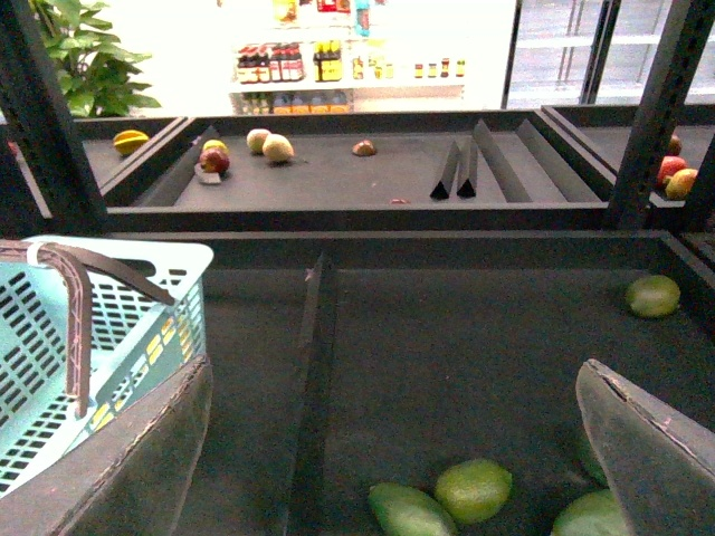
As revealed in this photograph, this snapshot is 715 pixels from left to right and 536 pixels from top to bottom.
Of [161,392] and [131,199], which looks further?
[131,199]

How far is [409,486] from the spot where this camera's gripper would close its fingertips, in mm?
448

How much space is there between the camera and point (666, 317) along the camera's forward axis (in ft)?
2.364

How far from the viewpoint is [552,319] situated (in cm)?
72.3

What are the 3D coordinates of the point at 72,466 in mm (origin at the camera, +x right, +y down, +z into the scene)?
(-43, 29, 66)

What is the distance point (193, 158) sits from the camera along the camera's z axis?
142.4cm

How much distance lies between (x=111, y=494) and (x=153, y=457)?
0.034ft

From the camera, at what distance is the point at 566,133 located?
4.510 feet

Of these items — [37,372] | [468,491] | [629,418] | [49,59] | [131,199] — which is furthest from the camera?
[131,199]

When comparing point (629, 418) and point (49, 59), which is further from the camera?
point (49, 59)

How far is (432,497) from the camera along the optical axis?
48.1cm

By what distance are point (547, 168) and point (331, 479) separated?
1.159 metres

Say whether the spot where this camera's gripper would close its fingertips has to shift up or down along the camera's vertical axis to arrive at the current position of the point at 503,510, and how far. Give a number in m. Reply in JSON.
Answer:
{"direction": "down", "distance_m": 0.225}

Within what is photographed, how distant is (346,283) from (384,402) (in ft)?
0.916

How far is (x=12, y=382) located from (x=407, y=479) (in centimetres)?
51.9

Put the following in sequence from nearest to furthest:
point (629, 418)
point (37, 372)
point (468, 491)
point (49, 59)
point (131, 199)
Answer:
point (629, 418), point (468, 491), point (37, 372), point (49, 59), point (131, 199)

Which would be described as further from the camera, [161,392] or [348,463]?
[348,463]

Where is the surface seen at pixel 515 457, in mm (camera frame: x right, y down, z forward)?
(184, 215, 517)

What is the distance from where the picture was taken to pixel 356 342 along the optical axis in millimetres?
693

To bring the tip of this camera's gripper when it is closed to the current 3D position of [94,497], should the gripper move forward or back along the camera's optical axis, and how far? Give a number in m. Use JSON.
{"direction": "back", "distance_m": 0.038}

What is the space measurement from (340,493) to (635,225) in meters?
0.750

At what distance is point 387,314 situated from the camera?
74.8cm

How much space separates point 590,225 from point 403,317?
49.7 centimetres

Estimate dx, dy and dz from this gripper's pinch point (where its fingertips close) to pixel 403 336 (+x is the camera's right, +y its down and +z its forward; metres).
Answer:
(0.065, 0.077, 0.604)

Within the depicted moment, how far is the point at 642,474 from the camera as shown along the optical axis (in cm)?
7.9

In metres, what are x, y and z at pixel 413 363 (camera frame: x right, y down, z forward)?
(0.082, 0.132, 0.656)

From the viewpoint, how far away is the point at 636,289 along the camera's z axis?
728mm
